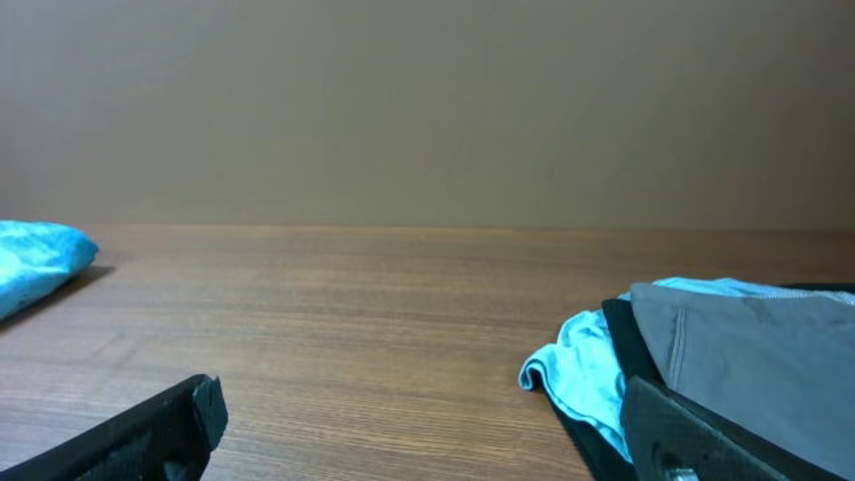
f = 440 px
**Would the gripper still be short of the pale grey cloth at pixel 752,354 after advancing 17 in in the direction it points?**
No

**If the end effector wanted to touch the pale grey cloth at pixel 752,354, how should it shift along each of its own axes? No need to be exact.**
Right: 0.25 m, then down: 0.14 m, then forward: 0.19 m

